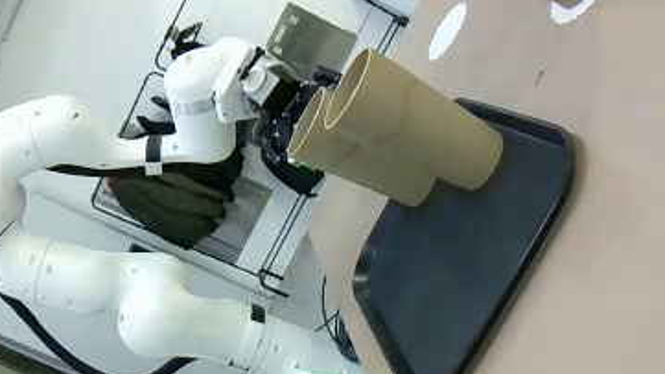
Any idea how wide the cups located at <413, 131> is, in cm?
approx. 7.4 centimeters
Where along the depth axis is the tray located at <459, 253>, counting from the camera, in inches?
approx. 24.2 inches
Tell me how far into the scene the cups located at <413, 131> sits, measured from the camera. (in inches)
approx. 23.0 inches
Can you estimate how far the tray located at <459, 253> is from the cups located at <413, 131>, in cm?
approx. 12.2 centimeters
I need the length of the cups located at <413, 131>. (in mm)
approx. 171 millimeters
